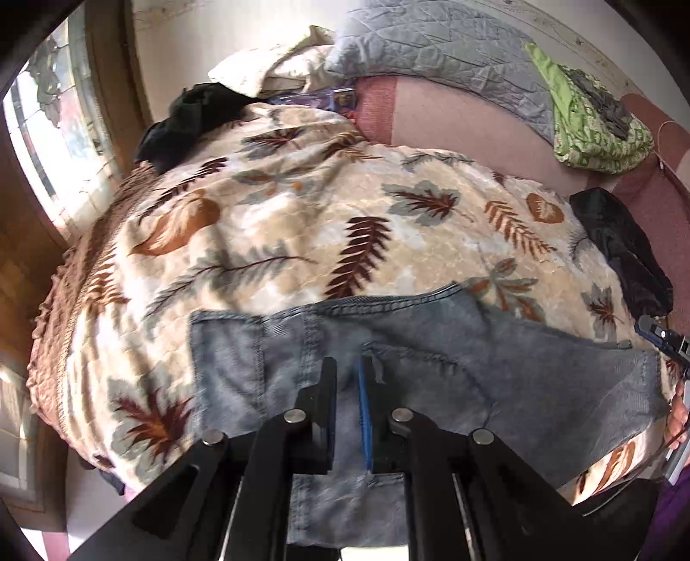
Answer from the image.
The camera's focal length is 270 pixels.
distance the spot at column 190, row 115 to the jeans near column 431, row 371 (cm): 71.1
the leaf-print blanket near column 302, row 206 range from camera (cm): 35.5
dist the spot at column 515, row 202 to the leaf-print blanket near column 302, row 206 (cm): 43.8
closer to camera (the spot at column 427, row 151 vs the jeans near column 431, row 371): jeans near column 431, row 371
